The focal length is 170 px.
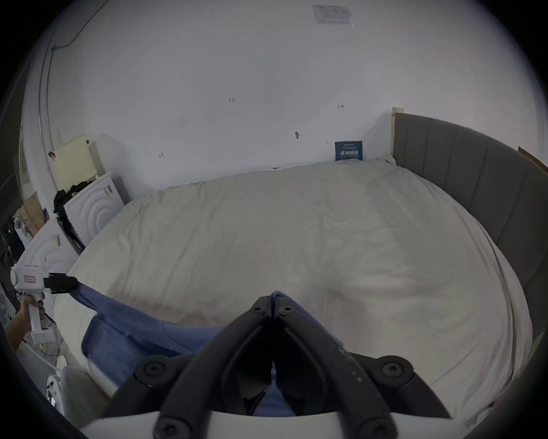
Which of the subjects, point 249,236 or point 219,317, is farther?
point 249,236

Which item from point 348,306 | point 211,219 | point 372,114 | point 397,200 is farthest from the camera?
point 372,114

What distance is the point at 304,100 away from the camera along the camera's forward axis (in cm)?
79.1

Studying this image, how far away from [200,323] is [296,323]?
30.8cm

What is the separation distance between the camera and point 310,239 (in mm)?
425

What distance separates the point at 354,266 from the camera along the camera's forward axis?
32.7cm

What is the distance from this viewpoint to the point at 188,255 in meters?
0.46

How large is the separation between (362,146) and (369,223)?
71.6 cm

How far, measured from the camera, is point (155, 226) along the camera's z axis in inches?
25.37

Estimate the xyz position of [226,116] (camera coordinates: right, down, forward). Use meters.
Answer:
(-0.282, -0.610, 0.872)

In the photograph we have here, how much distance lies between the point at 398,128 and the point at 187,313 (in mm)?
1168

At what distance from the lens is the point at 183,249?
0.48 m

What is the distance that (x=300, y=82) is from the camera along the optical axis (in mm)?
729

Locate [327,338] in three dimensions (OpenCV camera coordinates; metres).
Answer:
(0.023, 0.052, 0.059)

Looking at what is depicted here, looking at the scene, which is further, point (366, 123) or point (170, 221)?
point (366, 123)

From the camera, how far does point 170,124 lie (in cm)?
89.4

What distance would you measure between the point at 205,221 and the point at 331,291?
0.49 metres

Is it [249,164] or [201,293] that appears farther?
[249,164]

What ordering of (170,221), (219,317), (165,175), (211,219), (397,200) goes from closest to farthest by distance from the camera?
1. (219,317)
2. (397,200)
3. (211,219)
4. (170,221)
5. (165,175)

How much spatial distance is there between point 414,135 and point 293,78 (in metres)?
0.68

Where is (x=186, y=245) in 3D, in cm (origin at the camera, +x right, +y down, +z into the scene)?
(-28.1, 8.1, 49.6)

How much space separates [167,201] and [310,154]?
0.89 metres

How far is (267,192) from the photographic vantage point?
0.70m
